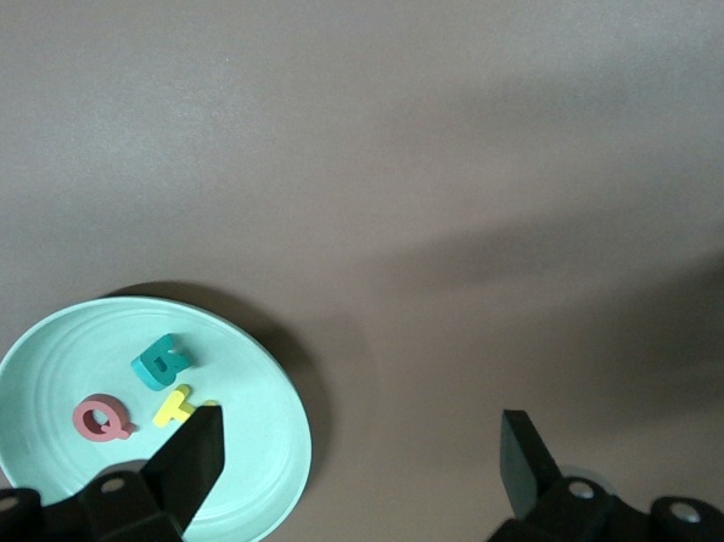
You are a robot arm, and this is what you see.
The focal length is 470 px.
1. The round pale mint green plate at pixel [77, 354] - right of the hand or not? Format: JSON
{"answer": false}
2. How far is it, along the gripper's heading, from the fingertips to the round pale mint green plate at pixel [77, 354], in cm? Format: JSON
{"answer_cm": 13.6}
